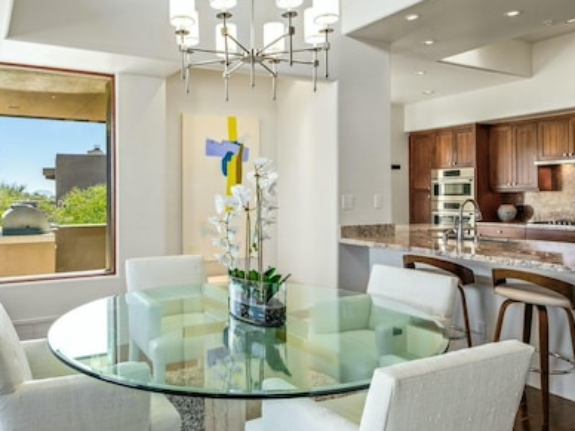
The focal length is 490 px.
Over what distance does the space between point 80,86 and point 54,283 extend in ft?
5.40

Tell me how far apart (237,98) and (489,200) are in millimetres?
4135

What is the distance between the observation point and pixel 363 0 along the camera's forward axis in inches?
161

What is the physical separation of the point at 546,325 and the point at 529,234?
151 inches

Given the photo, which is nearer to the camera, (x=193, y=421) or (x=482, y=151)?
(x=193, y=421)

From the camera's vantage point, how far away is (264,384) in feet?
5.13

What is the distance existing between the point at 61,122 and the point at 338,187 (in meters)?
2.45

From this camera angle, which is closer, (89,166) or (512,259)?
(512,259)

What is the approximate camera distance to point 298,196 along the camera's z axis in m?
4.95

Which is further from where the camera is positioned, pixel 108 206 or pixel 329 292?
pixel 108 206

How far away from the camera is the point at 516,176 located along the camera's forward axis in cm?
694

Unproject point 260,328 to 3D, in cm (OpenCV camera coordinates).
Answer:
(-13, 50, 217)

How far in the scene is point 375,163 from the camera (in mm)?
4633

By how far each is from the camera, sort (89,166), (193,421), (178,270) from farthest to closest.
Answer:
(89,166)
(178,270)
(193,421)

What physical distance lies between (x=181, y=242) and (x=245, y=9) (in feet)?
7.02

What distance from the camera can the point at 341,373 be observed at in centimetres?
172

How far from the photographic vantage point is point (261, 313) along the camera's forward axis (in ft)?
7.16

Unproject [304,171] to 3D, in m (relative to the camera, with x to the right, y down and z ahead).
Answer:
(0.15, -0.44, 4.83)

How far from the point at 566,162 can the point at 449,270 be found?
11.7 feet

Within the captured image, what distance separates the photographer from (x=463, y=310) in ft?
12.3

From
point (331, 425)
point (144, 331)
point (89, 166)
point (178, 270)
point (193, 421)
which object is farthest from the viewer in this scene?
point (89, 166)

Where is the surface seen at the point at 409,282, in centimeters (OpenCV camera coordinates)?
(66, 37, 283)

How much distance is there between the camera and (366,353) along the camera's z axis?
1.96 metres
